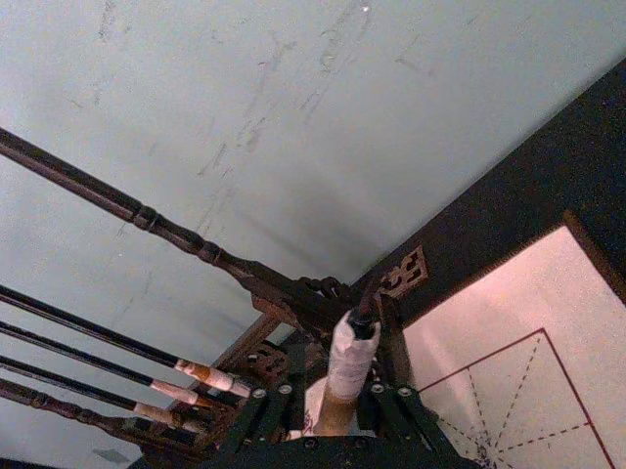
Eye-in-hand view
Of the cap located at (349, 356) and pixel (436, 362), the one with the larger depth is pixel (436, 362).
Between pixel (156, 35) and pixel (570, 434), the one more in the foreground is pixel (570, 434).
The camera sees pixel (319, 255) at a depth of 0.386 metres.
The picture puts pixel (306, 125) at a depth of 0.297 metres.
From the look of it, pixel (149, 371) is 0.544 metres from the camera.
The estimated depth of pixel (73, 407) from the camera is 0.347 metres.
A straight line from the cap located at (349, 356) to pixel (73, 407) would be 0.334 metres long.
